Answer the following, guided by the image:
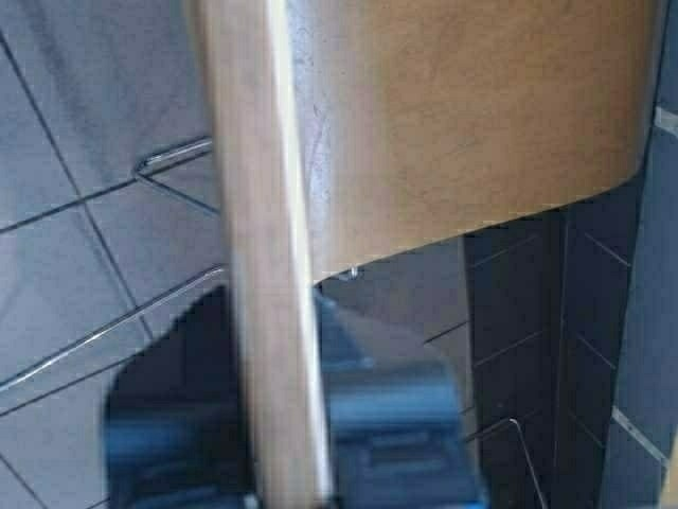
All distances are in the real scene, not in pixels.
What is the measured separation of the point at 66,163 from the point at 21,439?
39.1 centimetres

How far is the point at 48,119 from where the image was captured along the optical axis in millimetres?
830

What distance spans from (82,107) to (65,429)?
17.84 inches

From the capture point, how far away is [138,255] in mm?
952

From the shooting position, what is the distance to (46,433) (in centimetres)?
98.4

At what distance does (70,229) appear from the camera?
35.22 inches

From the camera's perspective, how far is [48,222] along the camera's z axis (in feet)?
2.884

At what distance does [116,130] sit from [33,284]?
0.224m

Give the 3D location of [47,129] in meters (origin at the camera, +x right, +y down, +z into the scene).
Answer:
(-0.347, -0.171, 0.835)

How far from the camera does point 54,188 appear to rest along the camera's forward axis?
2.840ft

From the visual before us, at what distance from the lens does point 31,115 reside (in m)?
0.819

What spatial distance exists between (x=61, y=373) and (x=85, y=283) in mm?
134

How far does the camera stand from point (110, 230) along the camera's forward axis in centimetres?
92.0

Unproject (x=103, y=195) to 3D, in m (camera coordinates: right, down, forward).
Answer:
(-0.302, -0.100, 0.900)

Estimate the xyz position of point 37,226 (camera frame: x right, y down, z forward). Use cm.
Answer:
(-37.5, -5.9, 87.4)

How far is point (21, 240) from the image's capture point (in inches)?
34.28

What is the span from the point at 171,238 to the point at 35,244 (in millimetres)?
172

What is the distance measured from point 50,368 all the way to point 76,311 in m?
0.087
